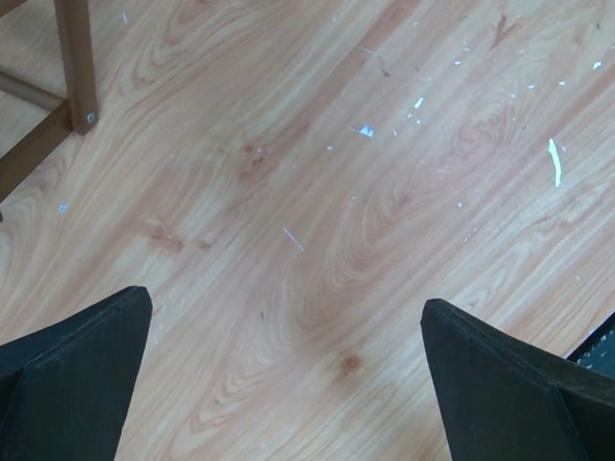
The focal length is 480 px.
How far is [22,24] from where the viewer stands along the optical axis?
336 millimetres

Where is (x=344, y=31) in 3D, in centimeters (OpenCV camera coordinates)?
(2.5, -14.0, 33.8)

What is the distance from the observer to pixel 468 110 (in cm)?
34.3

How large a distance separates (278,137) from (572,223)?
22.2 centimetres

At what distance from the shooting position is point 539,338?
357 mm

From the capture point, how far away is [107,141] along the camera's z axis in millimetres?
344

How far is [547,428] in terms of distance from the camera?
0.08 m

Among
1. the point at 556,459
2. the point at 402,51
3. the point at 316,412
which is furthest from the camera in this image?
the point at 316,412

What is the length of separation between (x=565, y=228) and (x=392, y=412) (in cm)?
18.6

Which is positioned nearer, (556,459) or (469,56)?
(556,459)

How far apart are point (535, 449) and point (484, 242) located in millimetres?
285

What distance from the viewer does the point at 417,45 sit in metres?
0.34

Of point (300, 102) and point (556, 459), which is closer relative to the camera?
point (556, 459)

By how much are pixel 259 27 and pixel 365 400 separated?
28.5cm

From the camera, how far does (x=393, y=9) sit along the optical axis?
337 mm

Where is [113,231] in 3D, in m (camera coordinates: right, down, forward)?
(-0.146, 0.000, 0.350)

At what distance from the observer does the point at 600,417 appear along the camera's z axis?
6.6 cm

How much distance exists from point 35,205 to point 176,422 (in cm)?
19.8

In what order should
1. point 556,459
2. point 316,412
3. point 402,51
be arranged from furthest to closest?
point 316,412 → point 402,51 → point 556,459

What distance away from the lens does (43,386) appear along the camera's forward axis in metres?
0.08

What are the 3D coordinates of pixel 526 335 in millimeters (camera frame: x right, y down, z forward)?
(163, 78, 357)

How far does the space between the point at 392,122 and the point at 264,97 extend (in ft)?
0.31
